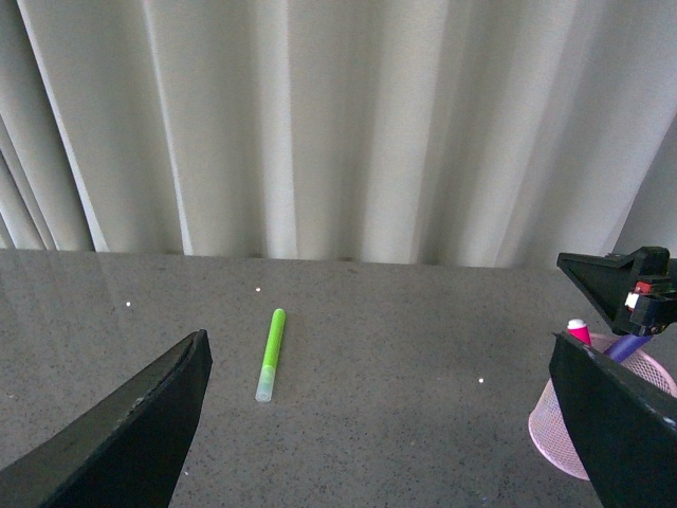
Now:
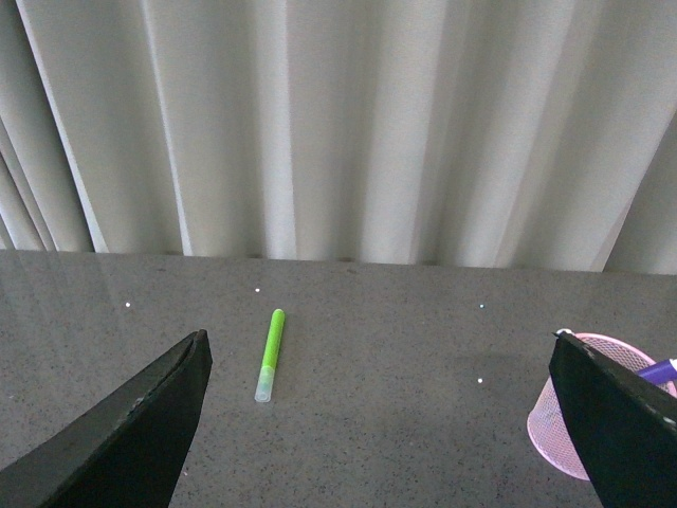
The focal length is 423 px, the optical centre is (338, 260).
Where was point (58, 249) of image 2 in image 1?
[59, 248]
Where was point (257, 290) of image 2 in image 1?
[258, 289]
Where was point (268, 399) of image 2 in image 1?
[268, 399]
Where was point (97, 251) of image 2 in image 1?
[98, 250]
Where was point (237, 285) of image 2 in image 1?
[238, 284]
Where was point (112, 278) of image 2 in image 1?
[113, 278]
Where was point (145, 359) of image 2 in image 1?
[145, 358]
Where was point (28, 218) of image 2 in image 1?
[28, 217]
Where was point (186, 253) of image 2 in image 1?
[187, 252]
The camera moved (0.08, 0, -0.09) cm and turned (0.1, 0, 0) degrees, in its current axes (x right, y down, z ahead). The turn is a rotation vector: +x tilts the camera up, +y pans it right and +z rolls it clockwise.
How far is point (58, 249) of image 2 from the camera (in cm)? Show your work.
In image 1: (59, 248)
Lens distortion: small
Corrected for the turn = (59, 248) rotated by (-0.1, 0, 0) degrees = (59, 249)
Shift in x = 59 - 58 = 1 px, too small to triangulate
Depth by eye: about 64.2 cm
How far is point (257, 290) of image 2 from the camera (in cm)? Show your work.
In image 1: (258, 289)
Lens distortion: small
Corrected for the turn = (258, 289) rotated by (-0.1, 0, 0) degrees = (258, 290)
Shift in x = 258 - 257 = 1 px, too small to triangulate
Depth by eye: about 58.5 cm
